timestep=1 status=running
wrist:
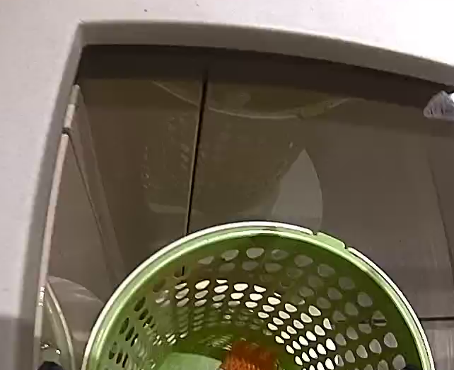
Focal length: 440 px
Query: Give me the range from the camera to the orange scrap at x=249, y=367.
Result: 510 mm
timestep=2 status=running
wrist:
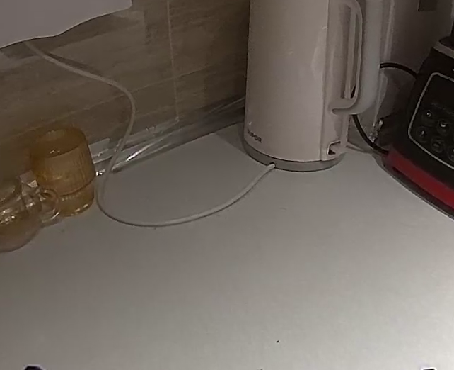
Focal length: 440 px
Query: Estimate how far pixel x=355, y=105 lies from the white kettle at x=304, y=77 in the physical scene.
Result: 70 mm
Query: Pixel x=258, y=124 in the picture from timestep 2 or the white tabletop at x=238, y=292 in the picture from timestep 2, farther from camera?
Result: Pixel x=258, y=124 in the picture from timestep 2
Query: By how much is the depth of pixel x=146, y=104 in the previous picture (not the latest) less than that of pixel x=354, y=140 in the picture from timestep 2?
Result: 347 mm
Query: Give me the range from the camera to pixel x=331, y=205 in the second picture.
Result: 519 mm
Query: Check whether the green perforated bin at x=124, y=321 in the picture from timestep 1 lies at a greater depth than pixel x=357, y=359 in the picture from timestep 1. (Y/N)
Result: N
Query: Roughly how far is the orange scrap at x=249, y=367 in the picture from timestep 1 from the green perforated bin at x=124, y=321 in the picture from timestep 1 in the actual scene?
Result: 260 mm
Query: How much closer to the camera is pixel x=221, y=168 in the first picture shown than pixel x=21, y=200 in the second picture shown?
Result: 103 mm
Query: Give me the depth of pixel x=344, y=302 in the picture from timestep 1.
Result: 373 mm
